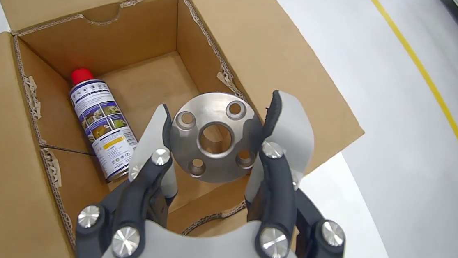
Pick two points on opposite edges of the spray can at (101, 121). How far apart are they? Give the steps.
True span ≈ 6.0 cm
Edges: (84, 130), (121, 113)
Span in pixels = √((121 − 84)² + (130 − 113)²) = 41 px
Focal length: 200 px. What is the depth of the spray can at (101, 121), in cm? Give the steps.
Depth = focal length × true span / span in pixels = 200 × 6.0 / 41 = 29.3 cm
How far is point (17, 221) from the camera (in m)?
0.170
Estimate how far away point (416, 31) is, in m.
1.641
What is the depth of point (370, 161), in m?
1.129
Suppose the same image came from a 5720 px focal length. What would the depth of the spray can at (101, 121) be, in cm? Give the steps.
Depth = focal length × true span / span in pixels = 5720 × 6.0 / 41 = 837.1 cm
